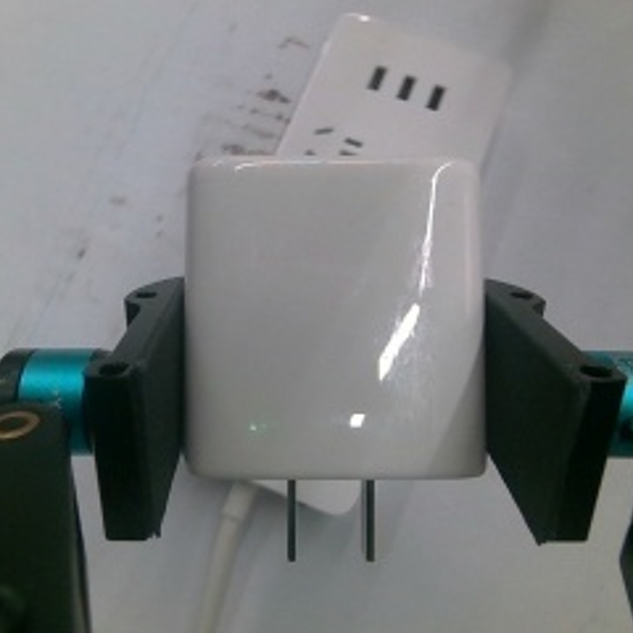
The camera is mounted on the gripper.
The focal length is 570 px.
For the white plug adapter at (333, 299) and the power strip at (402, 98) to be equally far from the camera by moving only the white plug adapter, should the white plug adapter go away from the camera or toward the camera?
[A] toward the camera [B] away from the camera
[B]
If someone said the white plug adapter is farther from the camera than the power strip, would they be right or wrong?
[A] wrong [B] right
[A]
